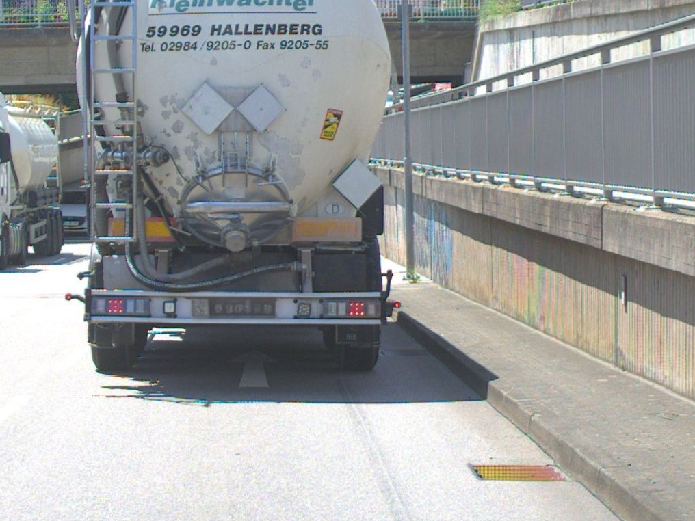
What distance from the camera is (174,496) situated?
468 inches

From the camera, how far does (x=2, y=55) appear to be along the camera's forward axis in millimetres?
73388

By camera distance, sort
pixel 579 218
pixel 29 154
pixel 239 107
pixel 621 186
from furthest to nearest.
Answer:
pixel 29 154 > pixel 579 218 > pixel 621 186 > pixel 239 107

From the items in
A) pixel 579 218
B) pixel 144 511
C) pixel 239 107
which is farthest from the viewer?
pixel 579 218

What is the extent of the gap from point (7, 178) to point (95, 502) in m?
38.4

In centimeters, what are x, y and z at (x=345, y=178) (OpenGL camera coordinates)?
(-1, 64, -1839)

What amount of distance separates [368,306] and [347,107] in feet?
5.09

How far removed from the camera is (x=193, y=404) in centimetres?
1746

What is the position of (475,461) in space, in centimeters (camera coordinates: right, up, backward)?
(74, -115, -1352)

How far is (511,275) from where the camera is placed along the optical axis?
1117 inches

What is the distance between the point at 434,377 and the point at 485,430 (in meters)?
4.67

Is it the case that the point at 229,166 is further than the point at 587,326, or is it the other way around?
the point at 587,326

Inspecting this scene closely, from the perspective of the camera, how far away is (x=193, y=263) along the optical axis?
18457 mm

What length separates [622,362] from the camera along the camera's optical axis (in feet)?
62.9

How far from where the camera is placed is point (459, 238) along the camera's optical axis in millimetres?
36924

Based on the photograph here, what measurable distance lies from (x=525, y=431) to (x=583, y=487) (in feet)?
8.98

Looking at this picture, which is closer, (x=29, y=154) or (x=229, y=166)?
(x=229, y=166)

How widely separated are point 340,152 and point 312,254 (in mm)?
2726

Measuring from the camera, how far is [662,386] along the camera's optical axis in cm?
1679

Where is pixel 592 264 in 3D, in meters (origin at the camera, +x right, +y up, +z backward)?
(2.18, -0.03, -20.95)

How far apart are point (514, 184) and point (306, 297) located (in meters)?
10.9

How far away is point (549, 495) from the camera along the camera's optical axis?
1226 cm

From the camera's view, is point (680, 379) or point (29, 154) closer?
point (680, 379)
